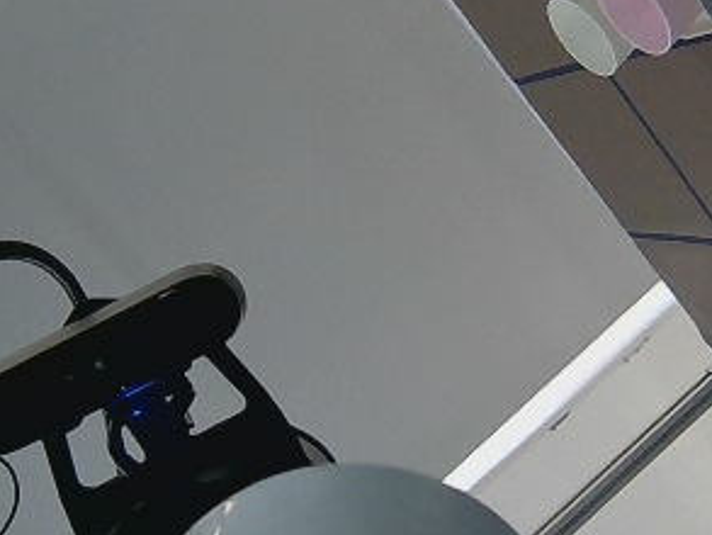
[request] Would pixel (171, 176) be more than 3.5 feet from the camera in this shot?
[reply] yes
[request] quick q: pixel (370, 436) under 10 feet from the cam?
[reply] yes
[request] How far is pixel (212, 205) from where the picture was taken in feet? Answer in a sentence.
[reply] Looking through the camera, pixel (212, 205) is about 7.8 feet away.
